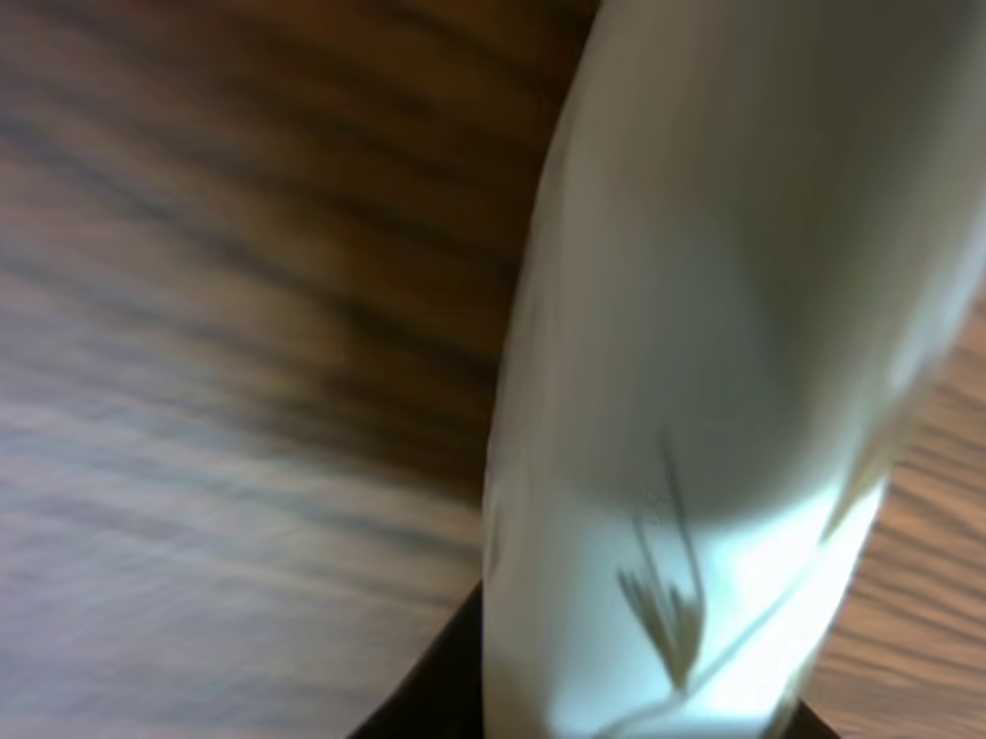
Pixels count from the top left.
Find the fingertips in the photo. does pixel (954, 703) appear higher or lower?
lower
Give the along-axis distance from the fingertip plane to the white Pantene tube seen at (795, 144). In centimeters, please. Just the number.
1.1
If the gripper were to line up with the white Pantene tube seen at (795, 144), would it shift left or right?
right
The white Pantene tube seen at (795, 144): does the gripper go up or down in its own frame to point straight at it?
up
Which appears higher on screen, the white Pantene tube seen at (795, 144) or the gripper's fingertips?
the white Pantene tube seen at (795, 144)
